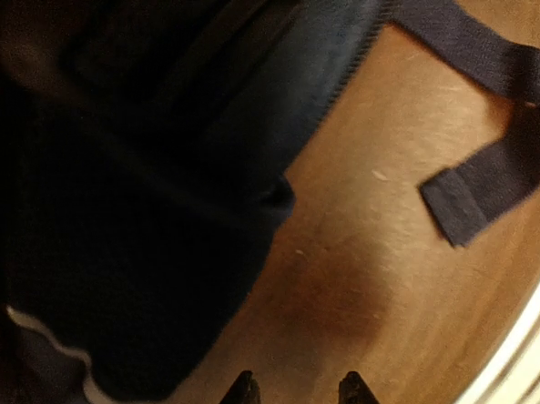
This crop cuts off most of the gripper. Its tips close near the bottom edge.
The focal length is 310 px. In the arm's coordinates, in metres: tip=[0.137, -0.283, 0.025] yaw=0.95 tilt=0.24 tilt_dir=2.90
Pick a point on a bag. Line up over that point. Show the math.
Bag: at (155, 122)
Going straight down, the gripper lands at: (304, 349)
Gap right in the image: about -0.052 m
Gap up in the image: about 0.087 m
Image right, in the arm's axes = (cos(yaw), sin(yaw)) = (cos(0.95), sin(0.95)) = (0.582, 0.813)
Image up, in the arm's axes = (-sin(yaw), cos(yaw)) = (-0.813, 0.582)
Move = gap right * image right + gap up * image up = -0.052 * (0.582, 0.813) + 0.087 * (-0.813, 0.582) = (-0.101, 0.008) m
New position = tip + move = (0.137, -0.283) + (-0.101, 0.008) = (0.036, -0.275) m
Distance to move = sqrt((-0.101)^2 + 0.008^2) = 0.101 m
Lined up already (within 0.02 m)? 0.101 >= 0.02, so no
